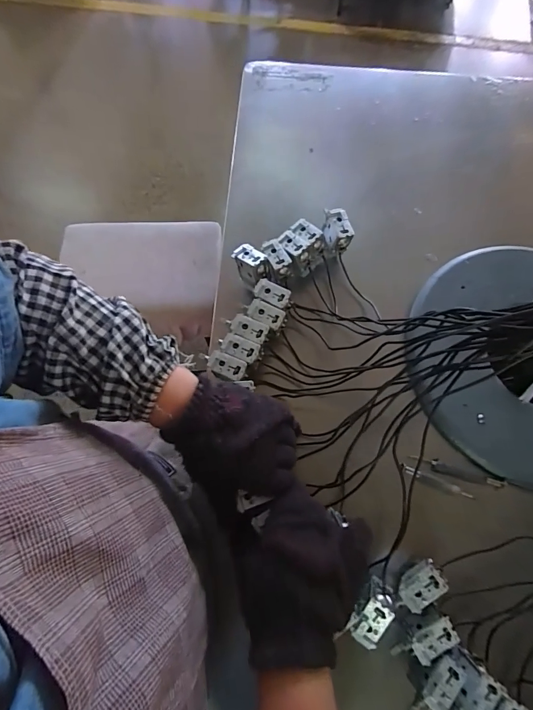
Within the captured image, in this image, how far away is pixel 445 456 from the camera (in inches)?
15.83

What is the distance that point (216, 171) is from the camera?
1828 millimetres

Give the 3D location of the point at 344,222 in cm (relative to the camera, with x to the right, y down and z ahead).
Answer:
(9.3, -15.6, 44.0)

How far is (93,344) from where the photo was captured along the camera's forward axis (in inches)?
11.59

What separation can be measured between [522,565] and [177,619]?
325 mm

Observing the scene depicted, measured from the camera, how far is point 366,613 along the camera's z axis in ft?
1.01

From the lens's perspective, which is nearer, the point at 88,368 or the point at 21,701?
the point at 21,701

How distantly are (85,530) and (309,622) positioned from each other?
6.88 inches

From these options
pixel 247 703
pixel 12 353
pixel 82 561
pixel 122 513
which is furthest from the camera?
pixel 247 703

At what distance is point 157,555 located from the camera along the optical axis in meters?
0.26

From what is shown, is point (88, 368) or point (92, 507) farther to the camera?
point (88, 368)

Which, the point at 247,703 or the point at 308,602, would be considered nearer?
the point at 308,602

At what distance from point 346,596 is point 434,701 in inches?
4.34

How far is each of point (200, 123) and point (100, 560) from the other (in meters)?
2.21

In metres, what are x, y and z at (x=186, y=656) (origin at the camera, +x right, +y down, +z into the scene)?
(-0.049, 0.185, 0.224)

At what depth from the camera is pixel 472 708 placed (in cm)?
28.5

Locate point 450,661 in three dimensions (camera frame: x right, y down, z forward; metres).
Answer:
(0.152, 0.253, 0.297)

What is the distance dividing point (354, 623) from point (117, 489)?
0.752 ft

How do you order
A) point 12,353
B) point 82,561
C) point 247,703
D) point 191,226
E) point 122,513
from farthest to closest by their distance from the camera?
point 191,226, point 247,703, point 12,353, point 122,513, point 82,561

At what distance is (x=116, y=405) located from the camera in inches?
11.82

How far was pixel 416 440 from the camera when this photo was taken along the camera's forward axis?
40.6cm

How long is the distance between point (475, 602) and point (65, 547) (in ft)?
1.17

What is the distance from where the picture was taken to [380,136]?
22.62 inches
